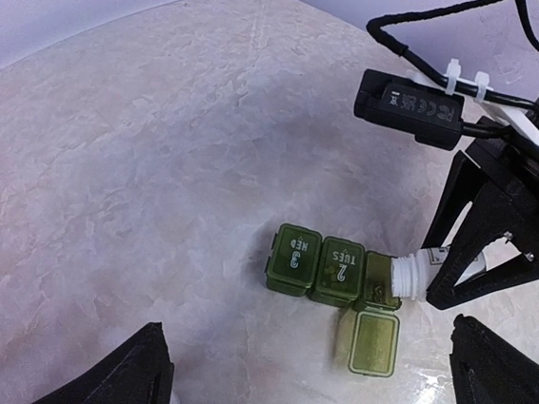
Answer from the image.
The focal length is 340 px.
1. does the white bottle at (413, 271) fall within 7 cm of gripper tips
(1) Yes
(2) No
(2)
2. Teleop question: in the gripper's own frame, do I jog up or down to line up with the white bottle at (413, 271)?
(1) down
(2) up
(1)
